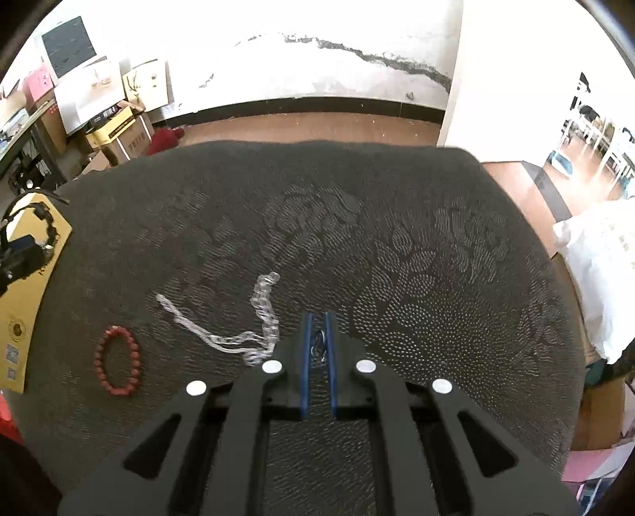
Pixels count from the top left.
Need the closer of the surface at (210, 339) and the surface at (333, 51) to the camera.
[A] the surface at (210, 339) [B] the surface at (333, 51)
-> [A] the surface at (210, 339)
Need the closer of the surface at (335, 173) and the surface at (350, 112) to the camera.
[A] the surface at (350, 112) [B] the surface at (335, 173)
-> [B] the surface at (335, 173)
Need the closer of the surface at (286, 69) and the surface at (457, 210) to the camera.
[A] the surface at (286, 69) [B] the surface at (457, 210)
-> [B] the surface at (457, 210)
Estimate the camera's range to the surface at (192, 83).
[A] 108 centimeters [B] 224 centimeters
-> [A] 108 centimeters
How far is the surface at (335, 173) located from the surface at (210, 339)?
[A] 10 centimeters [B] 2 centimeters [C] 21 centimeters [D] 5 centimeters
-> [C] 21 centimeters
